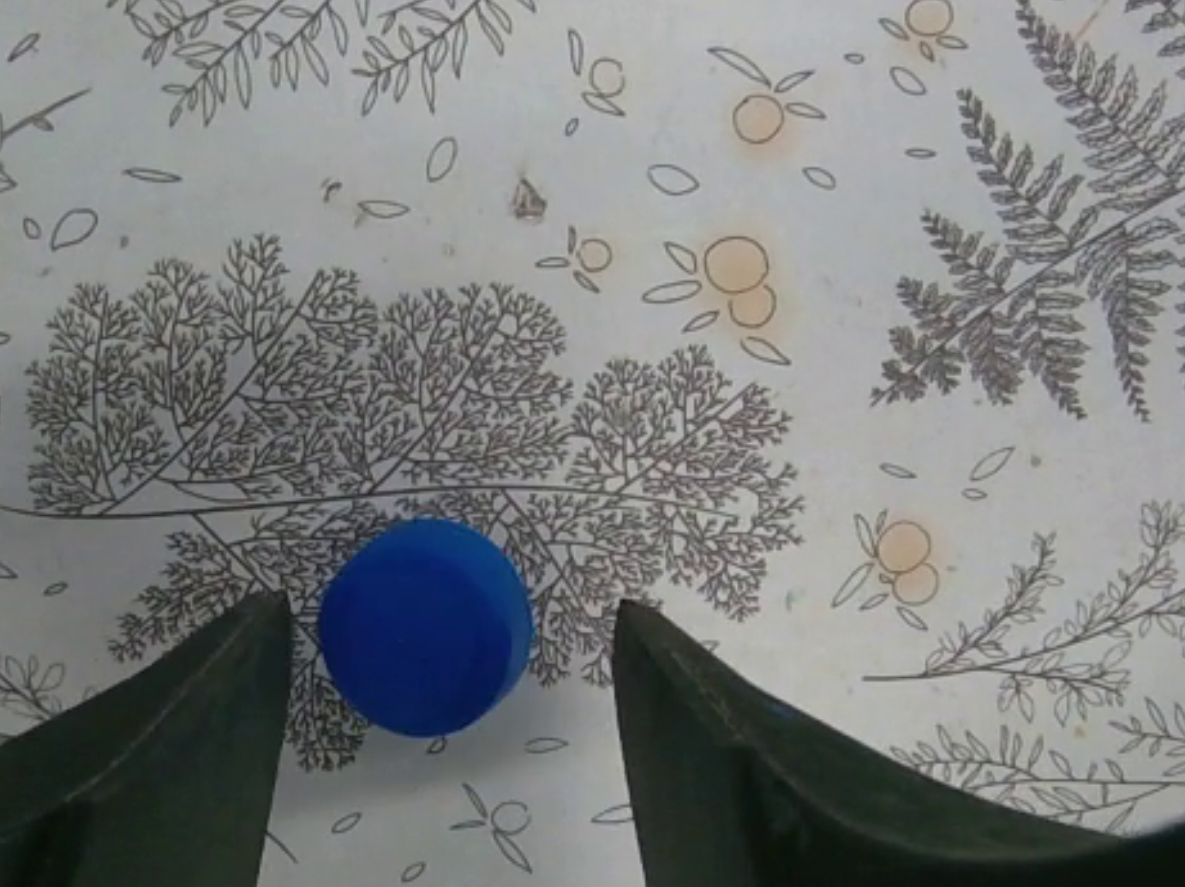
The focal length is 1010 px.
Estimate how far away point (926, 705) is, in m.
0.187
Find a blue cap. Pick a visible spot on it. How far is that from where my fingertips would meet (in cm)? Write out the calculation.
Where the fingertips would meet: pixel (451, 625), depth: about 14.9 cm
Blue cap: pixel (425, 615), depth: about 14.7 cm
Forward = object depth - fingertip depth = 14.7 - 14.9 = -0.2 cm
Right of the fingertips: about -0.4 cm
Down from the fingertips: about -0.2 cm
Distance = sqrt(forward^2 + right^2 + down^2) = sqrt((-0.2)^2 + (-0.4)^2 + (-0.2)^2) = 0.5 cm
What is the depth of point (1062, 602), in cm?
18.7
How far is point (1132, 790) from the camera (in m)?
0.195
